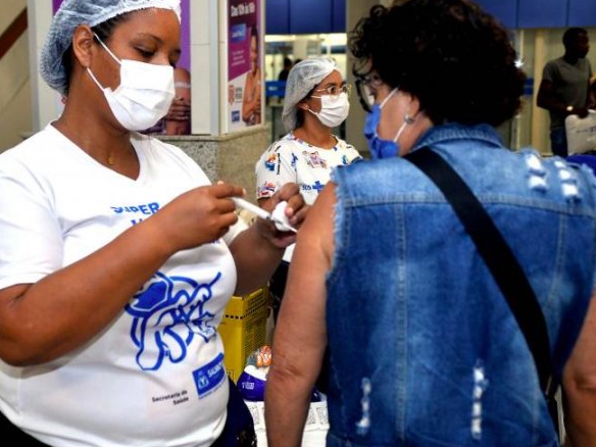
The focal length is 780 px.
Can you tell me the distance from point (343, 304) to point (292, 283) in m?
0.10

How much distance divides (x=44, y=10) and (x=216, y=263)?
343cm

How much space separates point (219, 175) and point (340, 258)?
3.10 metres

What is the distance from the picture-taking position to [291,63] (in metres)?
14.1

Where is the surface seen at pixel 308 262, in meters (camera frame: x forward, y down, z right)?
(1.32, 0.07, 0.02)

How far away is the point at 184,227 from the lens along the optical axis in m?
1.30

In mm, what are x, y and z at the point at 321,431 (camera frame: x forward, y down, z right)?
(2132, 564, 64)

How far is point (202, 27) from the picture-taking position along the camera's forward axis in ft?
13.9

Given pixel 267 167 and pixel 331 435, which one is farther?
pixel 267 167

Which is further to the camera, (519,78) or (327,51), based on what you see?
(327,51)

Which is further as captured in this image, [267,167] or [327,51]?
[327,51]

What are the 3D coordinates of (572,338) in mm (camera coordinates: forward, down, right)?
(1395, 200, 476)

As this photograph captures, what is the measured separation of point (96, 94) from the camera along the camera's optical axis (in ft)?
5.01

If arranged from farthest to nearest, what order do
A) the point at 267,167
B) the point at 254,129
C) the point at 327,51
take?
the point at 327,51, the point at 254,129, the point at 267,167

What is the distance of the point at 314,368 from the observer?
1406mm

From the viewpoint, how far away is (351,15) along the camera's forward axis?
38.2 ft

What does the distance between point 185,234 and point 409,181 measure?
1.25 feet

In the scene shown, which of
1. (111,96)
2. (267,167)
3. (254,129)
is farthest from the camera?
(254,129)

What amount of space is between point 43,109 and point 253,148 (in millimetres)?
1292

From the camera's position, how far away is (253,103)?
4796 mm

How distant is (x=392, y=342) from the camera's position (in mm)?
1284

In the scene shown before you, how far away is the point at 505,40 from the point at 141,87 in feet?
2.27
